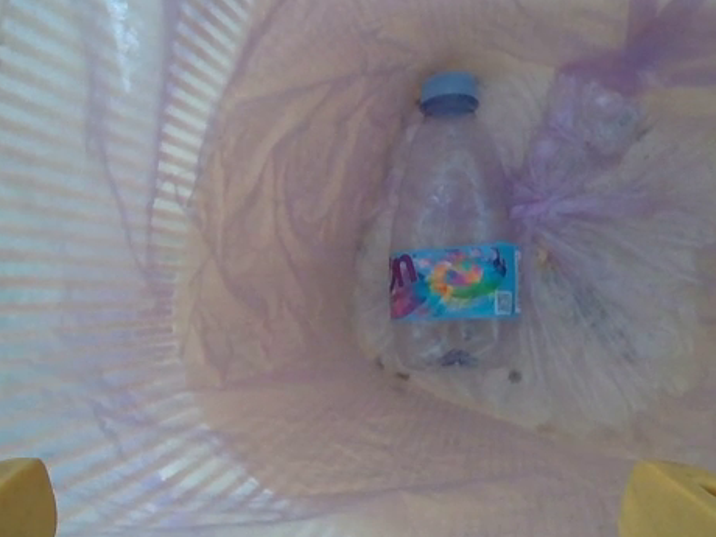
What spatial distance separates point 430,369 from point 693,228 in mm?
168

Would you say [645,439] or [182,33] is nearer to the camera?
[182,33]

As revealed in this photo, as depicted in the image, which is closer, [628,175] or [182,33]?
[182,33]

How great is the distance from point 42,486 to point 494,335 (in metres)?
0.303

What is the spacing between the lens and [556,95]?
36.4 centimetres

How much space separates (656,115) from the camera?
353 mm

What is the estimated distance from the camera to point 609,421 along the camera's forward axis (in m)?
0.351

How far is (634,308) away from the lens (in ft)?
1.155

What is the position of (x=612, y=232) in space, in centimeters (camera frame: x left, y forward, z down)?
(-14.5, 35.6, -2.1)

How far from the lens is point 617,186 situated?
1.169 ft

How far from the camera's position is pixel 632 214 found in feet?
1.162

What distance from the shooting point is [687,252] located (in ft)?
1.143

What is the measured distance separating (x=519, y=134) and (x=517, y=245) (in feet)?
0.217

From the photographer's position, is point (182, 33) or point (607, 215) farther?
point (607, 215)

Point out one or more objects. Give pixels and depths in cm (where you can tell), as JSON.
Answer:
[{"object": "purple liner bag", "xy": [615, 193], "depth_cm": 35.6}, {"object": "single clear bottle", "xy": [452, 248]}]

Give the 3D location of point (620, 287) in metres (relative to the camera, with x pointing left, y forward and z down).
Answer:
(-0.149, 0.354, 0.011)

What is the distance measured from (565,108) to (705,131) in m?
0.075

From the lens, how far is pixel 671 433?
0.342 meters
